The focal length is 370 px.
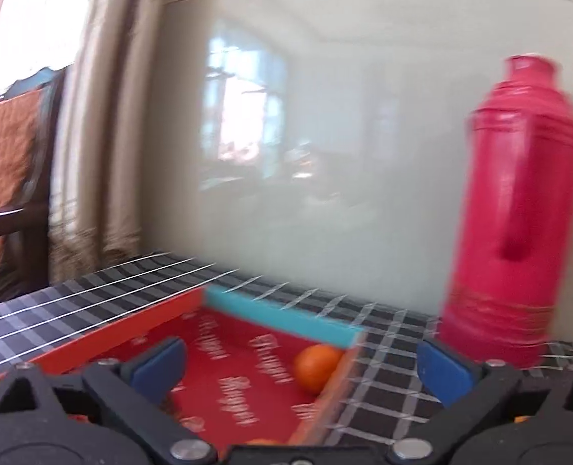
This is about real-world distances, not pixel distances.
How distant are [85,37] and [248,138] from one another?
383 mm

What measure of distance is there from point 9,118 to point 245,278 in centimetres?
76.4

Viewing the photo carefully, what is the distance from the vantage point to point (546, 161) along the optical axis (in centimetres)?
30.2

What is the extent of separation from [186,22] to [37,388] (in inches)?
29.62

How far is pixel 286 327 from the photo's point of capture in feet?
1.081

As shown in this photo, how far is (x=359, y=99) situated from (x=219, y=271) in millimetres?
342

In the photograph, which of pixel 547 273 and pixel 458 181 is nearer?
pixel 547 273

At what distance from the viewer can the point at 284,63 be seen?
57.5 cm

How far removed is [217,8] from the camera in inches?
24.32

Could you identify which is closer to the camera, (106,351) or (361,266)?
(106,351)

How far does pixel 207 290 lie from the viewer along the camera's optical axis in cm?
35.9

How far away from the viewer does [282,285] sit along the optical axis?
56.7 centimetres

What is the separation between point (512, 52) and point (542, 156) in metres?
0.233

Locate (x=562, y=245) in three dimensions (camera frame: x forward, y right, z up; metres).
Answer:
(0.325, 0.293, -0.010)

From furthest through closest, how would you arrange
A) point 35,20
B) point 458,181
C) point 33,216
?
point 35,20 > point 33,216 > point 458,181

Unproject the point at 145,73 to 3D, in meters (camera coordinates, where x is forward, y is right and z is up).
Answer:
(0.611, -0.258, 0.292)

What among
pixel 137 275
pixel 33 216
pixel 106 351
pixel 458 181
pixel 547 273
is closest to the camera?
pixel 106 351

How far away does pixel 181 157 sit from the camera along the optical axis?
673 millimetres

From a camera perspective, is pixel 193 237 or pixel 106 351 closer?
pixel 106 351

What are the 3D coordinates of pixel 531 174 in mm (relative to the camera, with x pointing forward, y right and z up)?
(297, 228, 57)

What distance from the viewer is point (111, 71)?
58.4cm

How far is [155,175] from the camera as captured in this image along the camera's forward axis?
27.68 inches

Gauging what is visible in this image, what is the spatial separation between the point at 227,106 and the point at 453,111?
1.214ft
